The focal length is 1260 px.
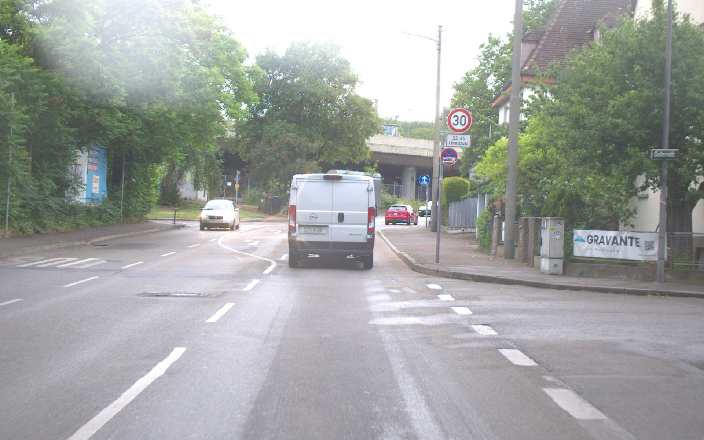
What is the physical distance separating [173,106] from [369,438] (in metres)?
44.9

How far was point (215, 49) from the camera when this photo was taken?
147ft

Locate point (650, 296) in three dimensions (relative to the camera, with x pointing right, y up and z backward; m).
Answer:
(5.50, -1.46, -22.96)

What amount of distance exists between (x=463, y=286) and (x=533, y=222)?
7706 millimetres

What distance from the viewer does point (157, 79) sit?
5292cm

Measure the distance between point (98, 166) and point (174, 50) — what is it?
624cm

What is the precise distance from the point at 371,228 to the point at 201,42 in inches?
682

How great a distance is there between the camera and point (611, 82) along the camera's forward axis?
25248 millimetres

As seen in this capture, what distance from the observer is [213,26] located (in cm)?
5333

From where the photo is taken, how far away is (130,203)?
53.8 meters

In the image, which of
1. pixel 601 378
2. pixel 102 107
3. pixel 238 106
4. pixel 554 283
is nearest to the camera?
pixel 601 378

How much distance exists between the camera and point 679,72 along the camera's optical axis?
24.5m

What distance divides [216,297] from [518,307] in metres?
4.89

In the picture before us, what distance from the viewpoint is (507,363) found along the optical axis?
1263 cm

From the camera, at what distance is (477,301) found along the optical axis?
21.6 metres

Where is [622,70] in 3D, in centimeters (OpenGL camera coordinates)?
(559, 294, -2572)

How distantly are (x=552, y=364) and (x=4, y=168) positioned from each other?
26.1m

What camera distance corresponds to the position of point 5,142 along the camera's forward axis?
35.9 metres

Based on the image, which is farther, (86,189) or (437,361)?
(86,189)

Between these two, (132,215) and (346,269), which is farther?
(132,215)

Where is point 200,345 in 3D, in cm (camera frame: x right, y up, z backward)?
(-163, -141, -1370)

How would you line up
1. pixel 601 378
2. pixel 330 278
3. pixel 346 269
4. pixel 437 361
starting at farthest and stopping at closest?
pixel 346 269
pixel 330 278
pixel 437 361
pixel 601 378

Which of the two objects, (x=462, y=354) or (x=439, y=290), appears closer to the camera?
(x=462, y=354)
